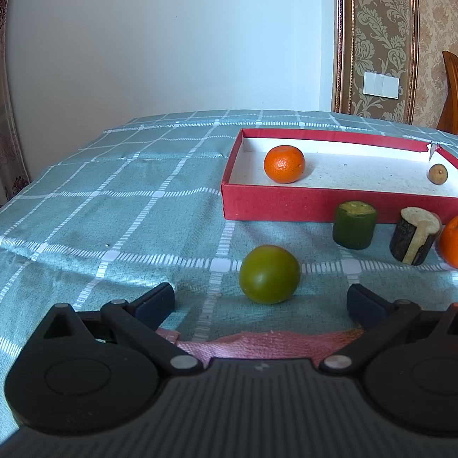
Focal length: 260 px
Width-wise, the green round fruit at 269,274 comes in at 0.03 m.
Between the red box and the green round fruit at 269,274, the one that comes first in depth is the green round fruit.
